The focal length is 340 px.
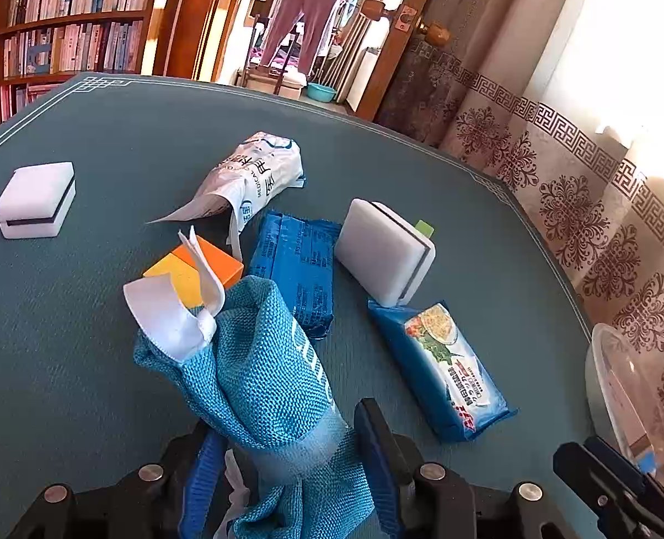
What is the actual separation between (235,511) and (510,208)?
1.859ft

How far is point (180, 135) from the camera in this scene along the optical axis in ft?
0.95

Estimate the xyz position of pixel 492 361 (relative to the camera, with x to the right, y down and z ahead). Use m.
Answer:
(0.122, 0.064, 0.228)

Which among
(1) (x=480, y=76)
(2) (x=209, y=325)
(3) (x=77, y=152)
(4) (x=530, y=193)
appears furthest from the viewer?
(1) (x=480, y=76)

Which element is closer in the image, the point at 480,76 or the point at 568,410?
the point at 568,410

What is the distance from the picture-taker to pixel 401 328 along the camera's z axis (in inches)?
7.38

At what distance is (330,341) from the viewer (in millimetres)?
185

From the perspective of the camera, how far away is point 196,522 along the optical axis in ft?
0.20

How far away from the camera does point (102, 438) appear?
10.2 cm

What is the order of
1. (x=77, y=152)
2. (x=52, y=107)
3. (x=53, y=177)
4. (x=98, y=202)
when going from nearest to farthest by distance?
(x=53, y=177), (x=98, y=202), (x=77, y=152), (x=52, y=107)

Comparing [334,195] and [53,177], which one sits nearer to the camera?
[53,177]

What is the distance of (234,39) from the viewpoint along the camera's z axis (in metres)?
2.17

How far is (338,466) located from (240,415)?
3.5 centimetres

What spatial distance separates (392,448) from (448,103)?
38.20 inches

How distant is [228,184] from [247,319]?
0.11 meters

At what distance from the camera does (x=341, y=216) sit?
0.28m

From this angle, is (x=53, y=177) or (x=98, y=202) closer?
(x=53, y=177)

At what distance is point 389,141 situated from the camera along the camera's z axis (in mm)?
475

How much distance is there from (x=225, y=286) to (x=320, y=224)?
96 mm

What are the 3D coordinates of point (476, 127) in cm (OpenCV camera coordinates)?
(37.6, -37.7, 77.3)

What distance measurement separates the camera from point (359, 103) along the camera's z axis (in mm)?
636

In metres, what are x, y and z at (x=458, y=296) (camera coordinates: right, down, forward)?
(0.104, 0.019, 0.267)

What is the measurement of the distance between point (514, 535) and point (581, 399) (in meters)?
0.29
